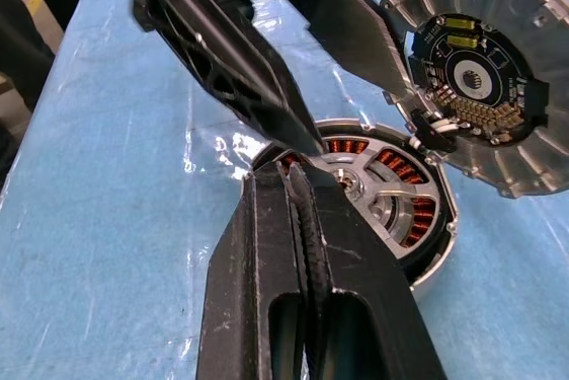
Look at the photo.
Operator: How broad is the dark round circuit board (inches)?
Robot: 2.0in
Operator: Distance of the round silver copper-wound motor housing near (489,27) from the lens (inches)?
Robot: 4.9in
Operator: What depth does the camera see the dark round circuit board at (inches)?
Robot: 5.5in
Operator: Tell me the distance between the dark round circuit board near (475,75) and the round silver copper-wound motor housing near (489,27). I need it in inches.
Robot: 0.8in
